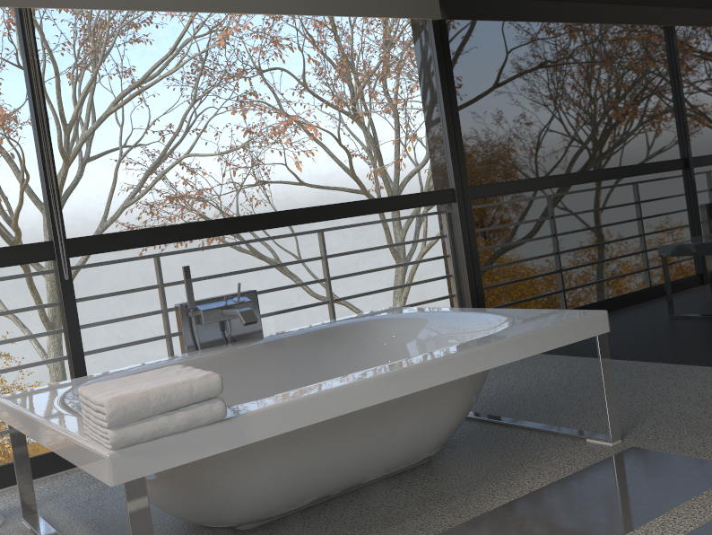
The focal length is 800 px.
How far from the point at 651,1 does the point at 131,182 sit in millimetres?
3437

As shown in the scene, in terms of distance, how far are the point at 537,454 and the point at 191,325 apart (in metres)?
1.56

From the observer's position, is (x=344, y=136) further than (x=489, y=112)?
Yes

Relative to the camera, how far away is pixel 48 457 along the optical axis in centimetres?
368

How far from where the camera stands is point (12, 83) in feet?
17.7

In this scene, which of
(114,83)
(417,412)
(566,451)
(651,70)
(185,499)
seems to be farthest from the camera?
(114,83)

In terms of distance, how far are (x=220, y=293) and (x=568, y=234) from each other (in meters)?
2.47

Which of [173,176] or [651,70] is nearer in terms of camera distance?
[651,70]

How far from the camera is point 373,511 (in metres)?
2.71

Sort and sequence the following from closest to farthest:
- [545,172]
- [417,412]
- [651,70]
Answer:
1. [417,412]
2. [651,70]
3. [545,172]

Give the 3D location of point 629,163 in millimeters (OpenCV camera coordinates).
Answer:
(1435, -545, 4230)

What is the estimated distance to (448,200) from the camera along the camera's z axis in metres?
5.20

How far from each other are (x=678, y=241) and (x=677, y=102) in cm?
69

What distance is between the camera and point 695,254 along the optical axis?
13.2ft

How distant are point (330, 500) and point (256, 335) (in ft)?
3.52

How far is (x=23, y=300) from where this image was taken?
5.02 m

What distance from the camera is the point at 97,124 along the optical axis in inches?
632

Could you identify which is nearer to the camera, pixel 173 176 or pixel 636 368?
pixel 636 368

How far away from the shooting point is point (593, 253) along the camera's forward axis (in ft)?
14.8

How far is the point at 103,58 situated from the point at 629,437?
1464cm

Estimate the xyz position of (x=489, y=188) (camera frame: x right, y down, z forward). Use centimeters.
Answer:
(84, -50, 505)

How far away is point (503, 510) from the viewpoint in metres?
2.58

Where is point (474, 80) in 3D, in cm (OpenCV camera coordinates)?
(75, -118, 501)
